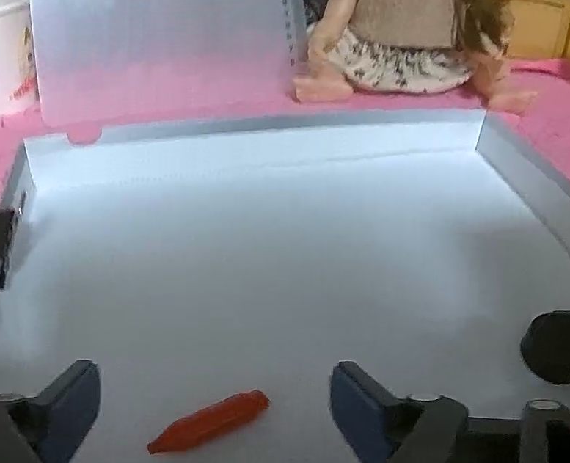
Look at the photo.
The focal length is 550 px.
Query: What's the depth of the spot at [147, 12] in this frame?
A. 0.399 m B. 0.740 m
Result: A
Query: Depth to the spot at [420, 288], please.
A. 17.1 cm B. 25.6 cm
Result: B
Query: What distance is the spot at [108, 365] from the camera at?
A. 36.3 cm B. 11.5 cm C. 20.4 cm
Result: C
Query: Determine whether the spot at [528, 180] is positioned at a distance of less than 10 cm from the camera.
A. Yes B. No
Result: B
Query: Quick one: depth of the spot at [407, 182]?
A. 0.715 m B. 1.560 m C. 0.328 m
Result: C
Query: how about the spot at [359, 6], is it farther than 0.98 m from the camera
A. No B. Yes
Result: A
